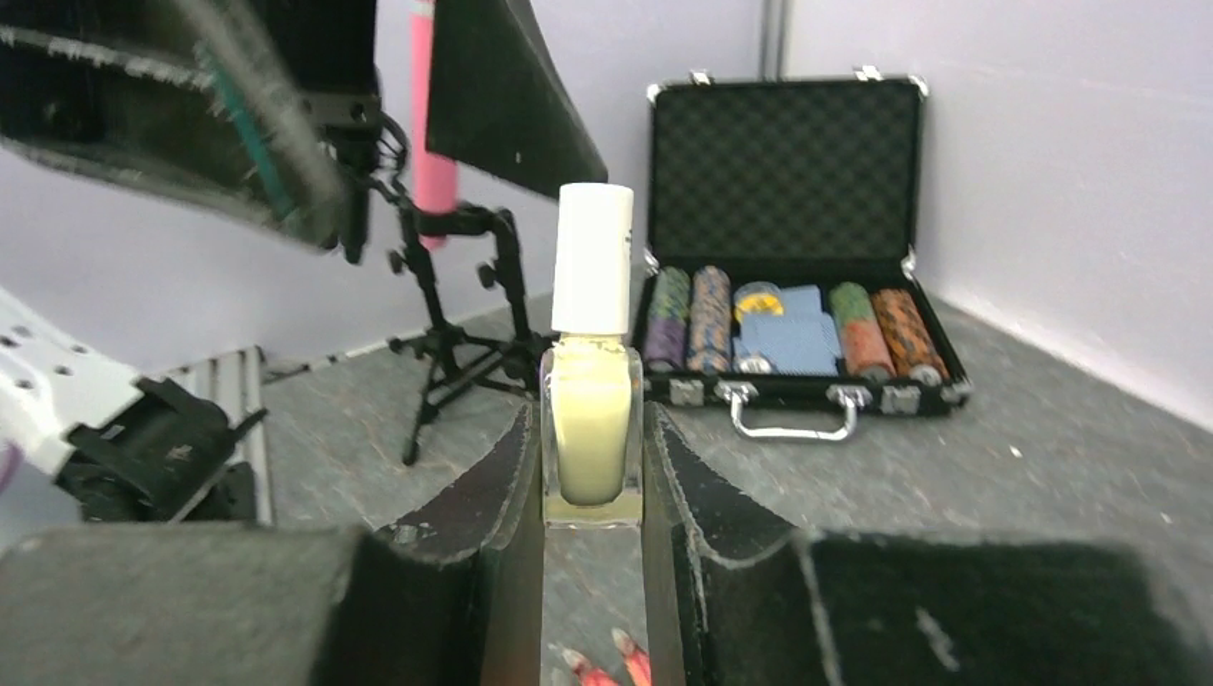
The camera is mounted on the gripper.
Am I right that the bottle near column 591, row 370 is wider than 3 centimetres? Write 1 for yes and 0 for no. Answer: 0
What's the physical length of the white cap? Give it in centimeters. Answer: 3
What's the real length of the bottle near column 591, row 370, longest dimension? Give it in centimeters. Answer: 7
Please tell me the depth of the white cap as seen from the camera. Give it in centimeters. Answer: 13
